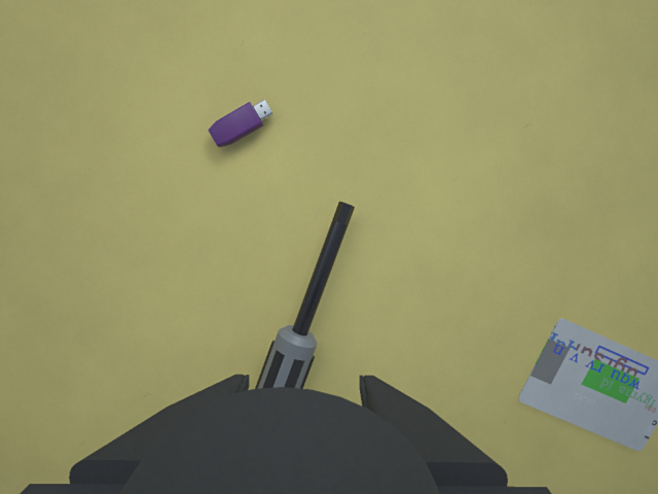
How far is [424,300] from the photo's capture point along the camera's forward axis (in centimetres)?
19.6

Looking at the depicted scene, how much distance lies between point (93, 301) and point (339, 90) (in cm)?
17.0

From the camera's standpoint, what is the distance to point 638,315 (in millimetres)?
203

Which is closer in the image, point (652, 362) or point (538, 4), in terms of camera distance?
point (538, 4)

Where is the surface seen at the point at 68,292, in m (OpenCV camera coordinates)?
(-0.137, 0.024, 0.187)

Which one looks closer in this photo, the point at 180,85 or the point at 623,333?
the point at 180,85

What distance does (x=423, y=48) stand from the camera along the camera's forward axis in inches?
7.10

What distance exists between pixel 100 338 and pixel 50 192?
0.079 meters

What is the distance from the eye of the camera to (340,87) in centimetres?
18.1

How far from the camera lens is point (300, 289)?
0.631ft

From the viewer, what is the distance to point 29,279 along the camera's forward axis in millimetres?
185

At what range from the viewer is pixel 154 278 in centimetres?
18.8

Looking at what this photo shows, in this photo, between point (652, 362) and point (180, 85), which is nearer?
point (180, 85)

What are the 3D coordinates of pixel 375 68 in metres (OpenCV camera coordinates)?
(0.024, -0.091, 0.180)

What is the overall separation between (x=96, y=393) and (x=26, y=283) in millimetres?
69

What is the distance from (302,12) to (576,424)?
0.273m

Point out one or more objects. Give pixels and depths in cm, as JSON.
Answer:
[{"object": "card", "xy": [595, 385], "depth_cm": 20.6}, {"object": "plug", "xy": [240, 122], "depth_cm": 17.4}, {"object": "screwdriver", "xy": [297, 339], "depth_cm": 17.5}]

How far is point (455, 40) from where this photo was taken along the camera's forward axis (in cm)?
18.1
